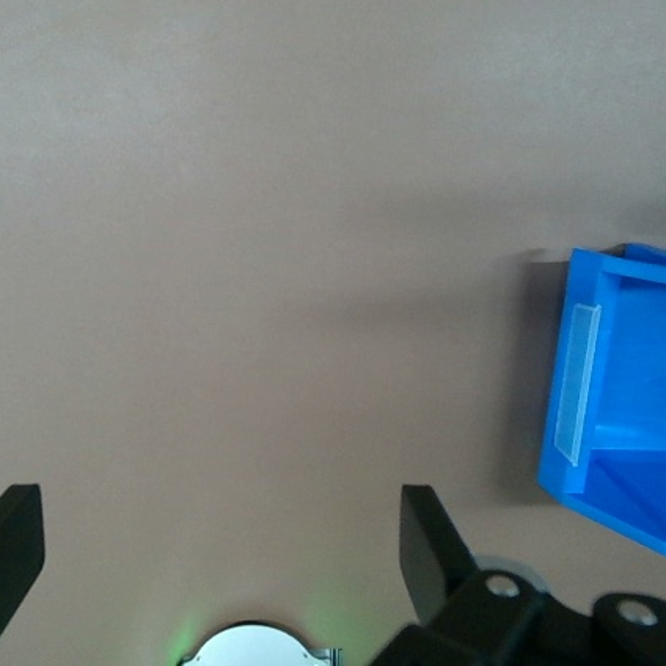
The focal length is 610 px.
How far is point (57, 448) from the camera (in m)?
0.659
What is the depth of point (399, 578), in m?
0.688
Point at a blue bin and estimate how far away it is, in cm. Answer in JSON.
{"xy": [652, 426], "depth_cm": 63.7}
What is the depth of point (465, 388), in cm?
63.0
